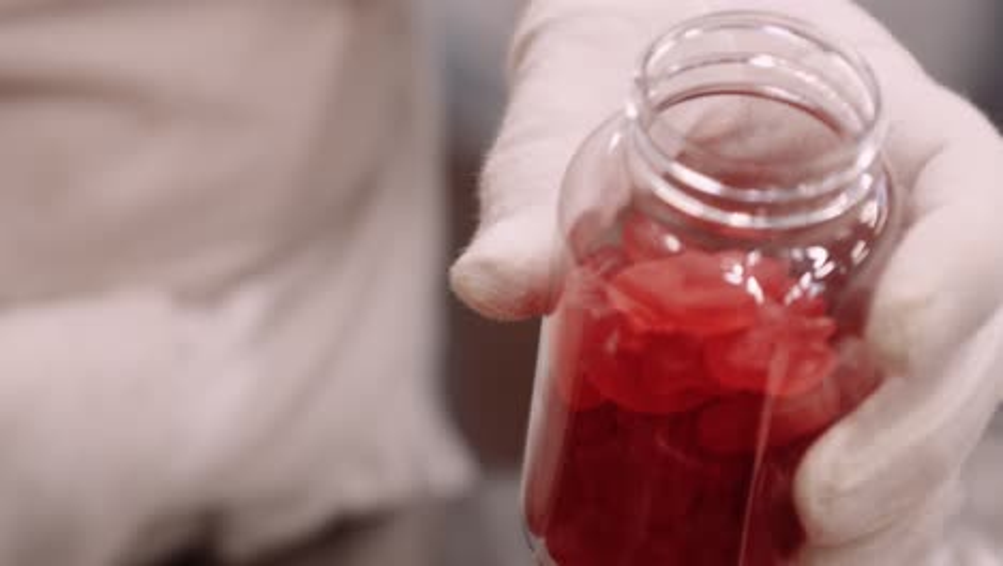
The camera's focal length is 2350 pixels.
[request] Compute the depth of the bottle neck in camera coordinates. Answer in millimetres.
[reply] Approx. 419 millimetres.
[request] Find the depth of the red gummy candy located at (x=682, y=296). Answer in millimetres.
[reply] Approx. 372 millimetres.
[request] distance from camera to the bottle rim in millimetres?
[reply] Approx. 375 millimetres.
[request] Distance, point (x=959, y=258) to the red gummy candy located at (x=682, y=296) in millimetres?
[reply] Approx. 49 millimetres.
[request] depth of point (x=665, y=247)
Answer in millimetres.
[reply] Approx. 385 millimetres.
